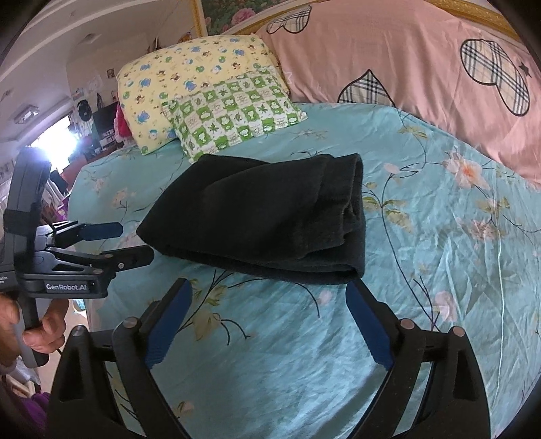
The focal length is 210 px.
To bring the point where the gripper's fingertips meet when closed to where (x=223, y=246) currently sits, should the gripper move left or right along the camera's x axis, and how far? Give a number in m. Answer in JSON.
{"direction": "left", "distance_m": 0.041}

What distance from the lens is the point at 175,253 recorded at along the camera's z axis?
21.9cm

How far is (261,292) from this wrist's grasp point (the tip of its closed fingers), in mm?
65

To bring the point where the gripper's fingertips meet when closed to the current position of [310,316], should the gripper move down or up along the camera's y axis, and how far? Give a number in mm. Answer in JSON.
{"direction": "down", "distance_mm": 43}

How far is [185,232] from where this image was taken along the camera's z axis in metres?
0.20

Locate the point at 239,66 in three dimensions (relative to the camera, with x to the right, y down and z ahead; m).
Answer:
(-0.091, -0.491, 0.514)

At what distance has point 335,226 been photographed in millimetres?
151

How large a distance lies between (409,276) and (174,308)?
0.644ft

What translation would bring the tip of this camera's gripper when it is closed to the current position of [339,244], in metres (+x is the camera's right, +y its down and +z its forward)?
(0.051, -0.020, 0.019)

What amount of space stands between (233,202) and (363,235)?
4.86 inches

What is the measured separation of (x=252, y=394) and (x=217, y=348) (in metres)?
0.05

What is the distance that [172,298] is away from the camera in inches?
3.55

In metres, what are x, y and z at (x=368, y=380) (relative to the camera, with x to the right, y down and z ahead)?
(0.075, 0.119, 0.109)

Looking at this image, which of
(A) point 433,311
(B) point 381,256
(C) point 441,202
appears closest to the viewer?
(A) point 433,311

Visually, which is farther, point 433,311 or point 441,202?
point 441,202

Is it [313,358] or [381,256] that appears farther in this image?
[381,256]

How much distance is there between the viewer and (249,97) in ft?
1.58

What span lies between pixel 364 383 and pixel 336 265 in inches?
4.07

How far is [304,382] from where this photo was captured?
120mm

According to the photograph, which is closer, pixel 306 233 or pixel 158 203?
pixel 306 233

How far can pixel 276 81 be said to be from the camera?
523 mm

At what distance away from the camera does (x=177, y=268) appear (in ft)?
0.73

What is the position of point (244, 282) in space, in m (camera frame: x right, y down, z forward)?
(-0.023, 0.059, 0.197)

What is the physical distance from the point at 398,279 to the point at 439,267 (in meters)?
0.06

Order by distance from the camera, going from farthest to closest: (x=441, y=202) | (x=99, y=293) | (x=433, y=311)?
1. (x=441, y=202)
2. (x=433, y=311)
3. (x=99, y=293)

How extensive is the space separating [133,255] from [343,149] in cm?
37.8

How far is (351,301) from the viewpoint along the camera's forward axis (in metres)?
0.10
